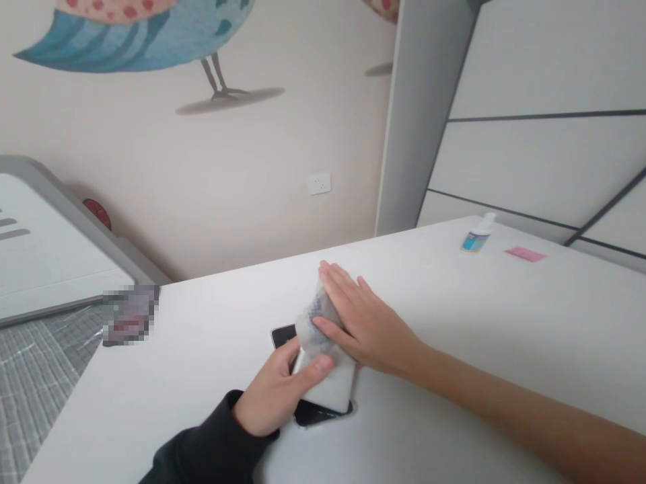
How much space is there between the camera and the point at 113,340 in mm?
316

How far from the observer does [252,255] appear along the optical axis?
1.046 m

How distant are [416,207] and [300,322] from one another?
2.569ft

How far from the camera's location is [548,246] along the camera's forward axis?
1.713 ft

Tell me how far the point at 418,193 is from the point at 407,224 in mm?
175

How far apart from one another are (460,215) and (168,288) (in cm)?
91.6

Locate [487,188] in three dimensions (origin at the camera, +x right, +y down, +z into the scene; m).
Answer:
(0.436, -0.196, 0.717)

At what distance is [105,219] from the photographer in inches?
23.06

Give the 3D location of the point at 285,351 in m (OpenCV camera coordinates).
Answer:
(-0.042, 0.160, 0.228)

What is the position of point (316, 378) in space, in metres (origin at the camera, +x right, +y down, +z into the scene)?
(-0.007, 0.160, 0.188)

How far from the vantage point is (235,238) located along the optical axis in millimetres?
974

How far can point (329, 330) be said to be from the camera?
24.3cm

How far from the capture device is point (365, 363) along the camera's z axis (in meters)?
0.242

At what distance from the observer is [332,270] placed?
301 millimetres

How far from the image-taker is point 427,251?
0.518 meters

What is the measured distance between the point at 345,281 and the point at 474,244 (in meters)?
0.309
